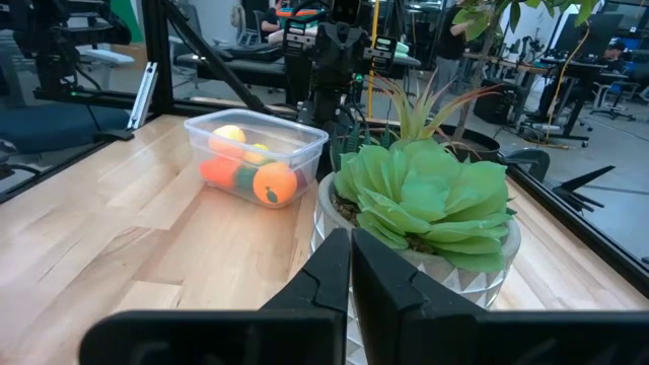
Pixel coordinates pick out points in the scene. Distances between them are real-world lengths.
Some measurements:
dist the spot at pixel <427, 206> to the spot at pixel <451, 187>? 1.0 inches
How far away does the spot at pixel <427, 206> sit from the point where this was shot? 6.6 inches
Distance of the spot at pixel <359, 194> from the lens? 6.9 inches
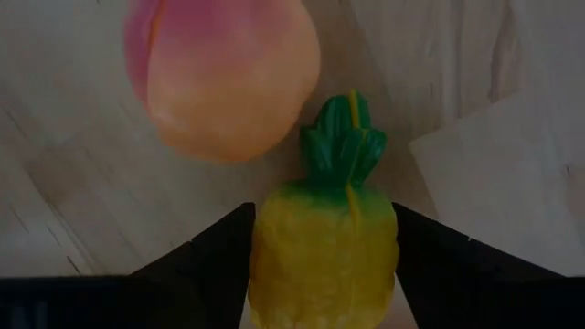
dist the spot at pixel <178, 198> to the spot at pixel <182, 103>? 2.5 inches
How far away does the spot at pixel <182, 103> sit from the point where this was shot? 2.5 inches
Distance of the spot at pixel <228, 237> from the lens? 3.0 inches
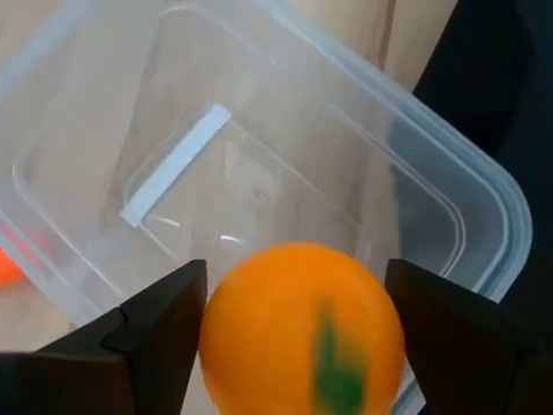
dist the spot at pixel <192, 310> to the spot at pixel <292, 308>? 1.1 inches
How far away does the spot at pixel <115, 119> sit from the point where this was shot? 8.1 inches
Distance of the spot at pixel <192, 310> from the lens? 3.5 inches
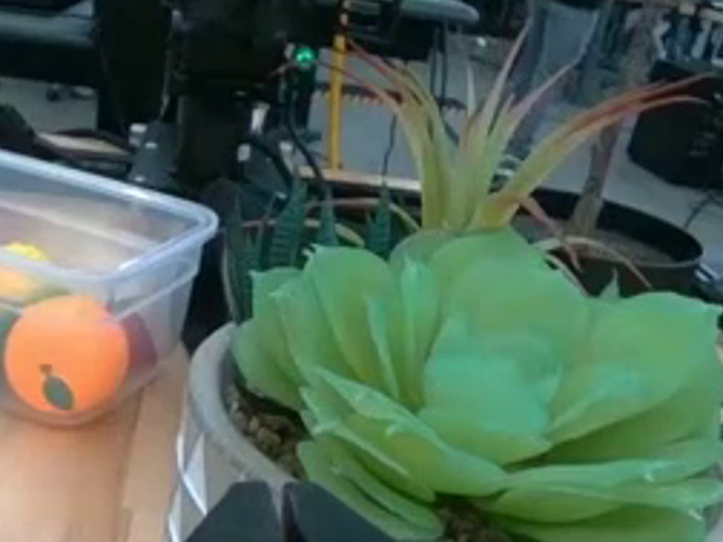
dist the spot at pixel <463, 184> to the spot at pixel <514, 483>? 3.8 inches
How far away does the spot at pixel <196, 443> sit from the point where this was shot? 7.5 inches
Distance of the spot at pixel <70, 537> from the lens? 13.2 inches
